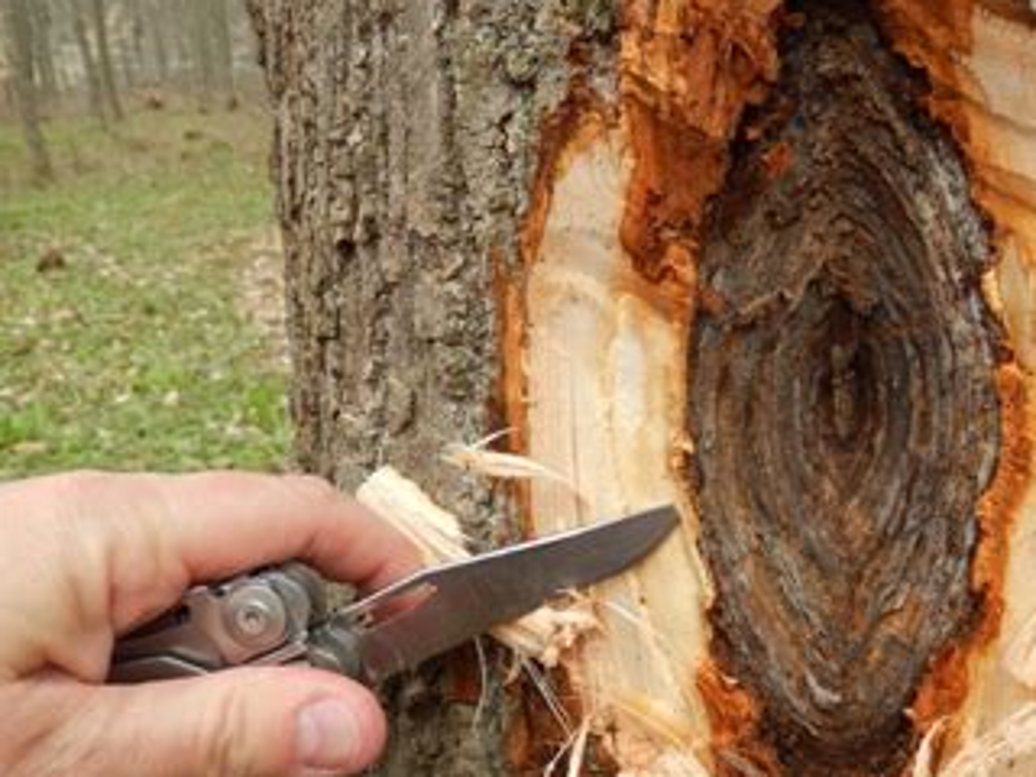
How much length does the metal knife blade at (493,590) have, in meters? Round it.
My estimate is 0.07m.
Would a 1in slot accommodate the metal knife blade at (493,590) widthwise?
Yes.
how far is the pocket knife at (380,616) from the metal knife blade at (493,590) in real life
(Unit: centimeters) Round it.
Estimated: 3cm.
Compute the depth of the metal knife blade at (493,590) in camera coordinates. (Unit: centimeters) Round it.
Close to 38cm.
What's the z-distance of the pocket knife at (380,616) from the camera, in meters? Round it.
Approximately 0.39m.
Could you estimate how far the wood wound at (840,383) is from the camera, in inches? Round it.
Around 15in.
